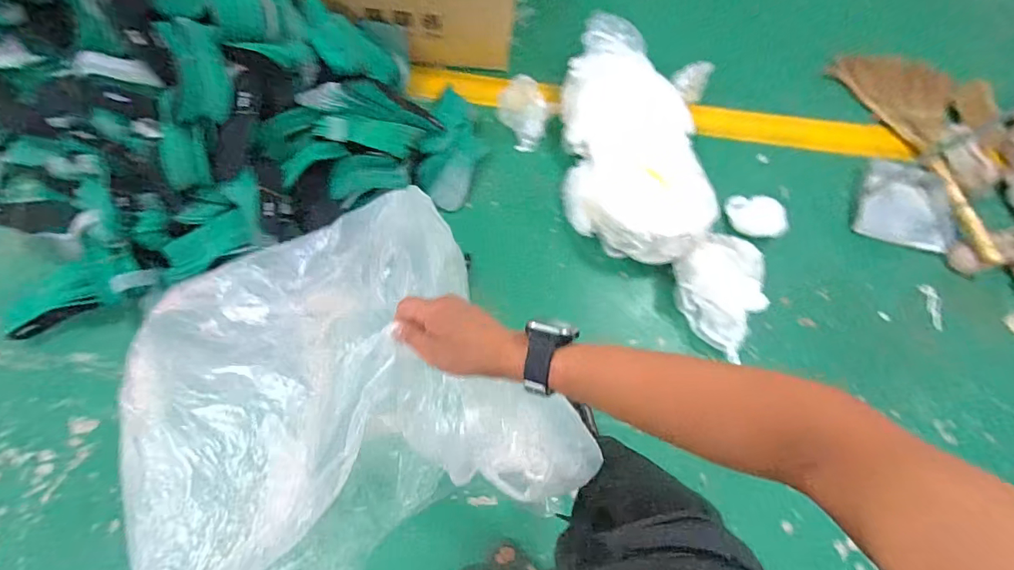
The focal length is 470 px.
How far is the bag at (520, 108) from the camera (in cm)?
155.8
